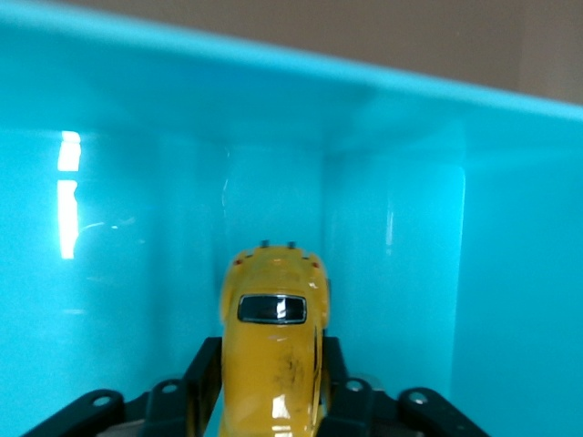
Euclidean distance the surface at (30, 157) to the yellow beetle car @ (273, 341):
126 mm
depth of the surface at (30, 157):
146 mm
the yellow beetle car @ (273, 341)-to-surface at (482, 416) depth gap:
83 mm
the surface at (267, 292) distance from lens:
139 mm
the surface at (84, 29) depth value:
70 mm
the surface at (16, 299) z distance from camera:
150 mm
the surface at (119, 65) distance from lens:
86 mm
